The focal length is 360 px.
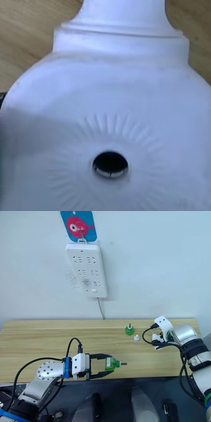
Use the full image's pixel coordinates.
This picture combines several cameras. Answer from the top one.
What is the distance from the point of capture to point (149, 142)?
3.15 inches

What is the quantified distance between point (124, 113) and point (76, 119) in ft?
0.04

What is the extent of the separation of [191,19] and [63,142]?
5.9 cm

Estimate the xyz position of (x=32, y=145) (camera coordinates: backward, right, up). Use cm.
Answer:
(-8.2, -1.6, -0.9)

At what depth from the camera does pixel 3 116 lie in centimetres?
8.5

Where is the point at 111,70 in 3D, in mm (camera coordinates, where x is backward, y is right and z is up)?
(-78, 1, 8)

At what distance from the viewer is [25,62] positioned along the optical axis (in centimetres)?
11.8

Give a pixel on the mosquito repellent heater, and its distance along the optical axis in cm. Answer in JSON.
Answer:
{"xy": [111, 189], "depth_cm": 8.3}

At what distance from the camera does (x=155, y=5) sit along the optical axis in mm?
82

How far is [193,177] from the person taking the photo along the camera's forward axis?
0.265ft

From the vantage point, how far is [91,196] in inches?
3.28

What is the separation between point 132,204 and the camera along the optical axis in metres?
0.08

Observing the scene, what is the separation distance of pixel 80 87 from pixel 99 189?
0.076 ft

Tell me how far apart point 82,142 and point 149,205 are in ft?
0.07

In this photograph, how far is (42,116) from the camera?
8.1cm
